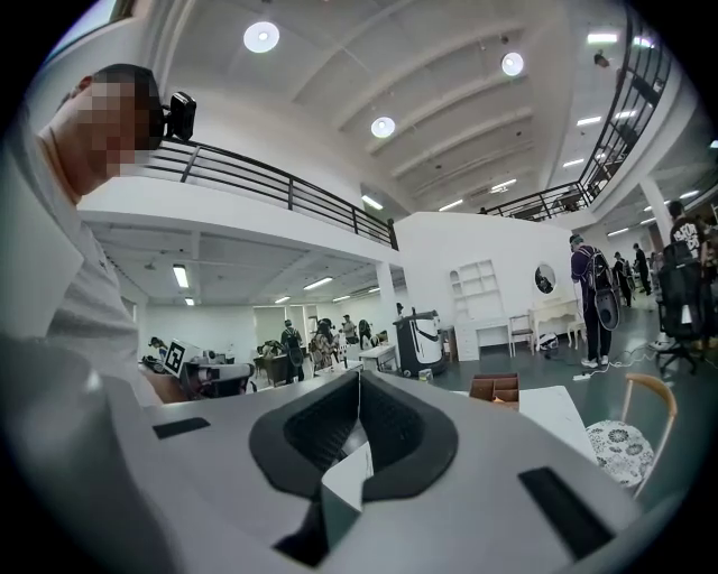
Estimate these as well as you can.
which one is more distant pixel 374,251 or pixel 242,305 Pixel 242,305
Of the two, pixel 434,308 and the box at 493,387, which is closest to the camera? The box at 493,387
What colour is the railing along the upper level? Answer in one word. Black
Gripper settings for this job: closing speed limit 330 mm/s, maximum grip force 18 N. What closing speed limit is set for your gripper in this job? The closing speed limit is 330 mm/s.
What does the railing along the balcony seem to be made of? It seems to be made of metal.
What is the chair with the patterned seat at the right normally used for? It is normally used for sitting on.
